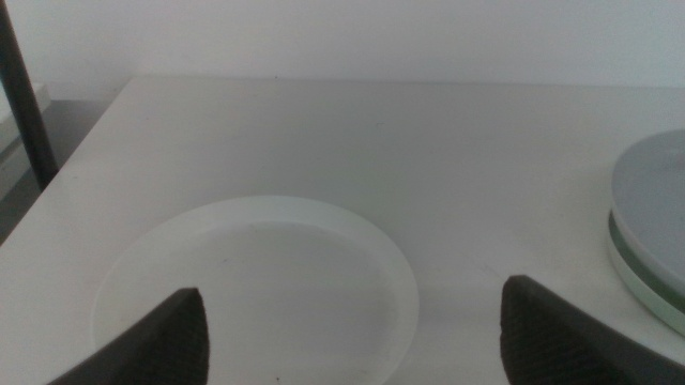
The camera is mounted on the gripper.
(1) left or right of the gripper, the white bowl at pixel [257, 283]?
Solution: left
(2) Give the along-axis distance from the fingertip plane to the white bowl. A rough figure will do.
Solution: 186 millimetres
